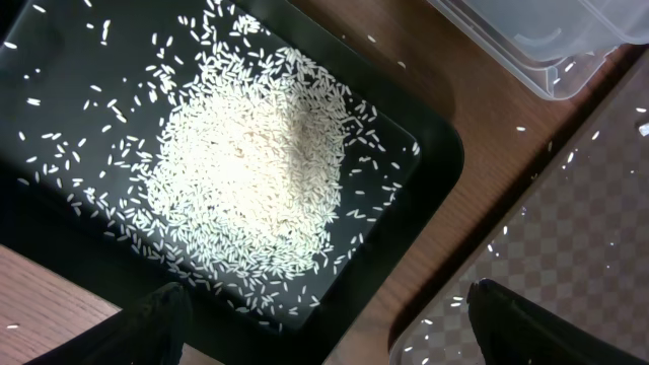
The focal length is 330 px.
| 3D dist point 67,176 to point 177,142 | 7 centimetres |
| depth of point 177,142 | 20 centimetres |
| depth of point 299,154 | 21 centimetres |
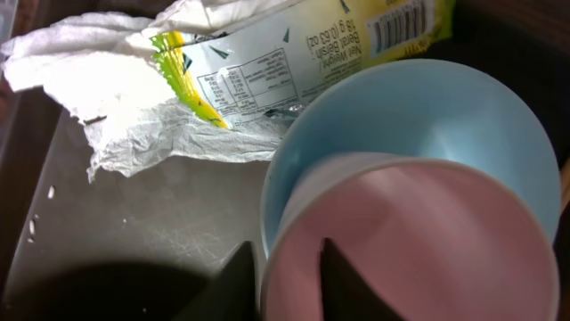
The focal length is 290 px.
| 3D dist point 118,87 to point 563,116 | 23 centimetres |
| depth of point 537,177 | 12 centimetres |
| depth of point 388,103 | 13 centimetres |
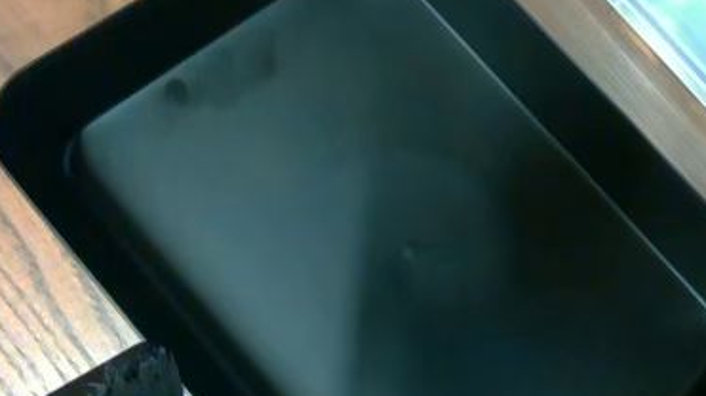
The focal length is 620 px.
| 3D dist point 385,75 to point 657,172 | 12 centimetres |
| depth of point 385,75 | 27 centimetres |
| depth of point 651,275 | 26 centimetres |
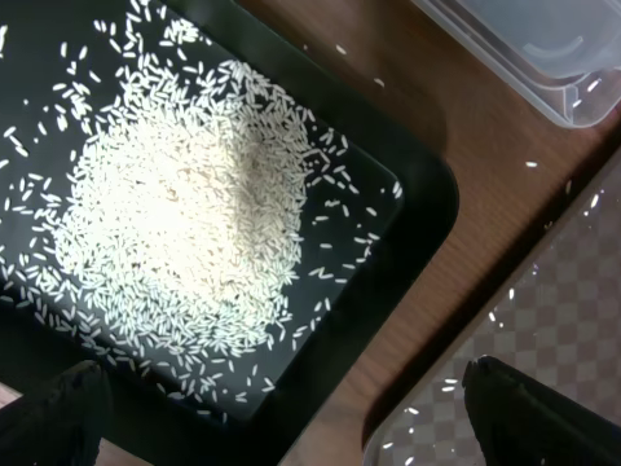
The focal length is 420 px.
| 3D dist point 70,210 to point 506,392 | 20 centimetres |
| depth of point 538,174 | 24 centimetres |
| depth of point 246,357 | 22 centimetres |
